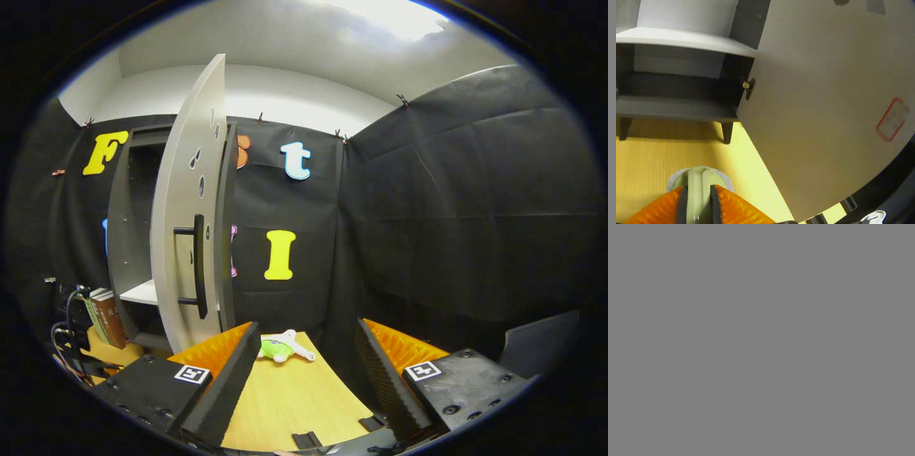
Find the depth of the spot at pixel (616,8). Answer in cm.
18.2 cm
The spot at pixel (711,136): how much farther than the spot at pixel (694,204)? Answer in cm.
42.8 cm
How far is the spot at pixel (660,65) from where the picture was taken? Answer in cm.
49.3 cm
Is it the spot at pixel (776,19) or the spot at pixel (702,32) that's farther from the camera?
the spot at pixel (702,32)
Report the depth value at the spot at pixel (751,136). Answer in cm.
39.2 cm
